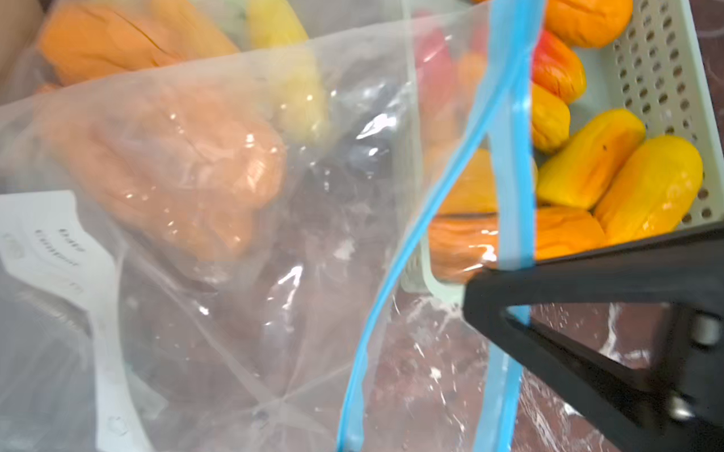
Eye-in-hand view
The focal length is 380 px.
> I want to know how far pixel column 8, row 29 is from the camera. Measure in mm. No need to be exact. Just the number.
257
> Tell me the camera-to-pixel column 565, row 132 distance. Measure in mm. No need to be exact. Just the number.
360
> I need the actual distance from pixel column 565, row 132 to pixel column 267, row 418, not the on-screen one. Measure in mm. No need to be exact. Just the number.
342
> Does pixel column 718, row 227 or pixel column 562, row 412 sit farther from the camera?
pixel column 562, row 412
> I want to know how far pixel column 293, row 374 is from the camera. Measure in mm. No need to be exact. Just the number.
290
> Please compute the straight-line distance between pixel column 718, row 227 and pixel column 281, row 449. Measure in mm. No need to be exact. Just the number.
277
